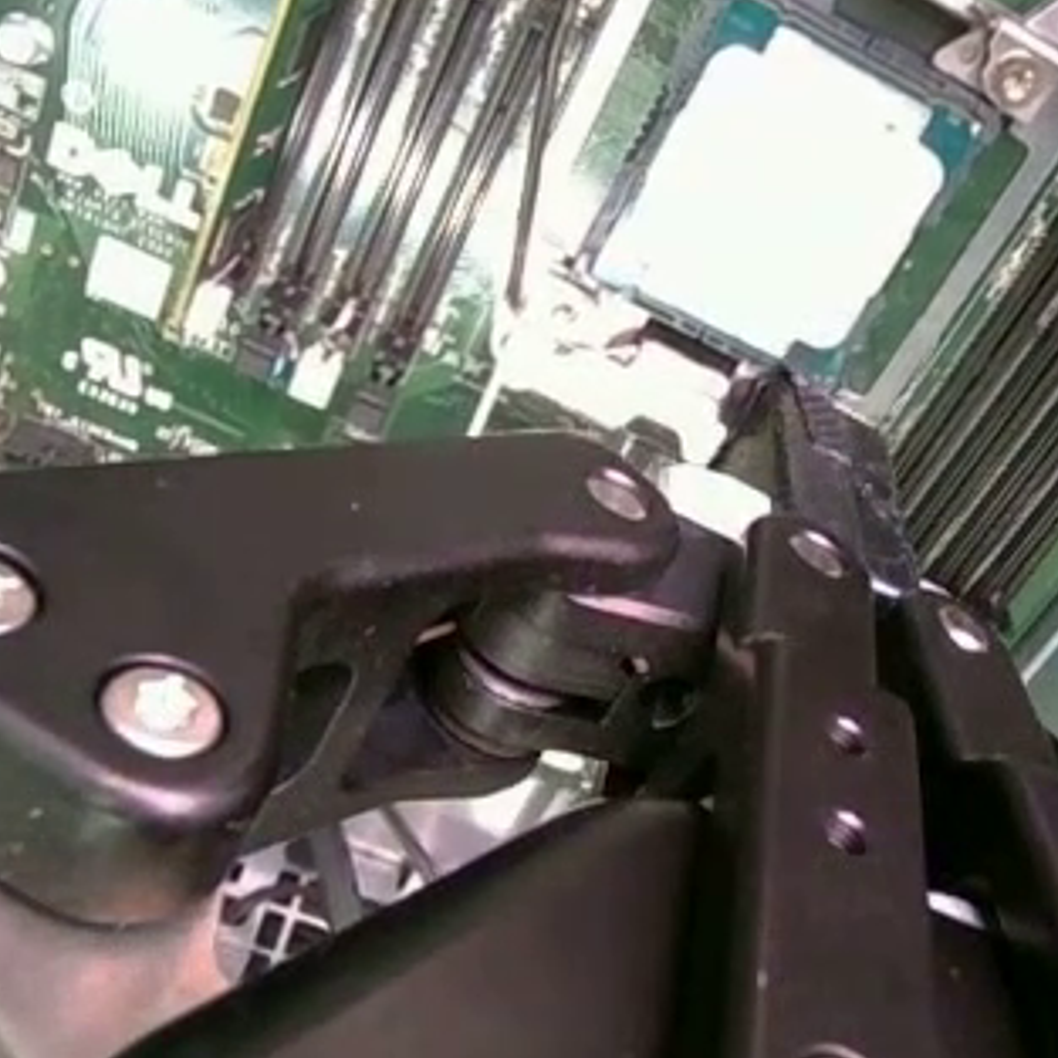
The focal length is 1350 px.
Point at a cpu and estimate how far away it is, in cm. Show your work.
Position in the image: (789, 187)
Edge pixels: (709, 323), (858, 69)
Apparent size = √((858 - 709)² + (323 - 69)²) = 294 px
Actual size ≈ 4.9 cm
Depth = focal length × actual size / apparent size = 1350 × 4.9 / 294 = 22.5 cm
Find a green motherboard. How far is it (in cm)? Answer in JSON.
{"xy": [133, 82], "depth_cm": 22.2}
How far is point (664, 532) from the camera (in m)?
0.118
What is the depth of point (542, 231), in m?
0.232
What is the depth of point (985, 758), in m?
0.108
